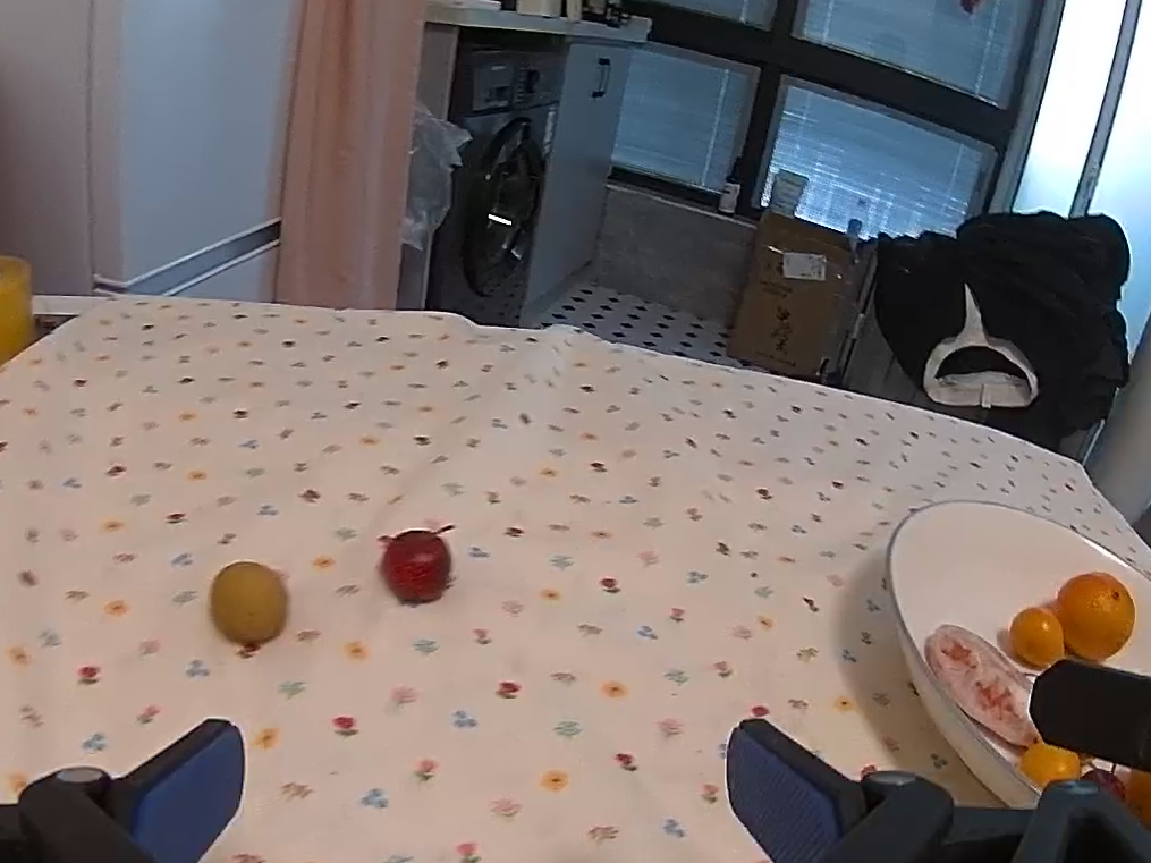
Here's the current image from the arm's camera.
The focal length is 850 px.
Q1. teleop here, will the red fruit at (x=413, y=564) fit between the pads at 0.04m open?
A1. Yes.

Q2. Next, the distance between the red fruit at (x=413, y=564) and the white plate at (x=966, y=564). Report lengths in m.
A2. 0.246

